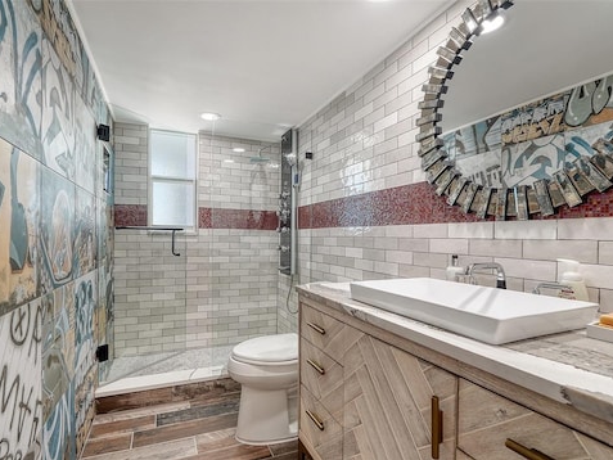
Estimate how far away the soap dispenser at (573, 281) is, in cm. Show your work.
Edges: (565, 258), (577, 300)
Real size ~ 14.1 cm
Apparent size = sqrt((577 - 565)**2 + (300 - 258)**2) = 44 px
Focal length ~ 310 px
Distance = focal length * real size / apparent size = 310 * 14.1 / 44 = 99.3 cm
